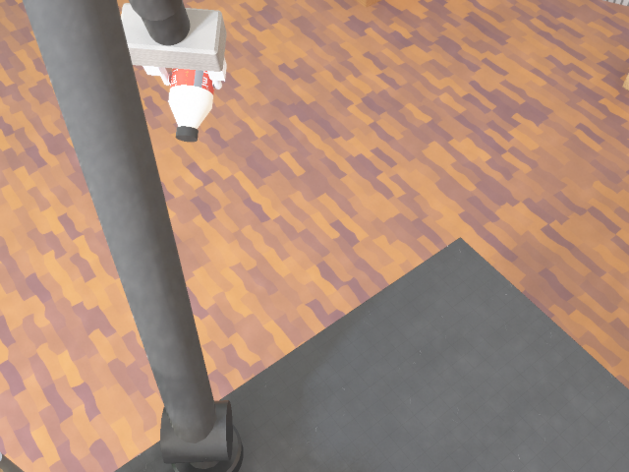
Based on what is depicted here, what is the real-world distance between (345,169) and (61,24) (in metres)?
2.02

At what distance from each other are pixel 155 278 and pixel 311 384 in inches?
17.56

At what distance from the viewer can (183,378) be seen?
685 mm

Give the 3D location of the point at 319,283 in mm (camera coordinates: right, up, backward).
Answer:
(18, -155, -2101)

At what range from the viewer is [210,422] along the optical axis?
2.535ft

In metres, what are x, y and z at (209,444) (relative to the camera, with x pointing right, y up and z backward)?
(-0.127, -0.253, -0.783)

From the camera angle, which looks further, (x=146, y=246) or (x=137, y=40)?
(x=137, y=40)

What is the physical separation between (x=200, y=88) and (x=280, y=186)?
147.0cm

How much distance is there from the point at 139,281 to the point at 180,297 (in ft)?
0.17

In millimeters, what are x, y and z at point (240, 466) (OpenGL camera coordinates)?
(-101, -314, -881)

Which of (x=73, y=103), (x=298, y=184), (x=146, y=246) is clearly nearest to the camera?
(x=73, y=103)

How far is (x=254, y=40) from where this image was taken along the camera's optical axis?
2.85m

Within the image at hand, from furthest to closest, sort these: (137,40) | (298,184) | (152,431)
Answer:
(298,184), (152,431), (137,40)

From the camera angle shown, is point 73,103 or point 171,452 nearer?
point 73,103

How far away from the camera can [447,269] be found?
107.5 centimetres

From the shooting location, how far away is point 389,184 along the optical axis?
2.35 meters

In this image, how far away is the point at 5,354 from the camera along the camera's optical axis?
196.2 cm

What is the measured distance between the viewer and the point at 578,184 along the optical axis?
234.1 cm

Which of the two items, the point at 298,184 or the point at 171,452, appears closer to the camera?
the point at 171,452

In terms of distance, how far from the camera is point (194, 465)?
0.84 metres

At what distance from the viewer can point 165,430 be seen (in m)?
0.78

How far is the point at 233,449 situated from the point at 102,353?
122.0cm

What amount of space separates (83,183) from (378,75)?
1.26 metres
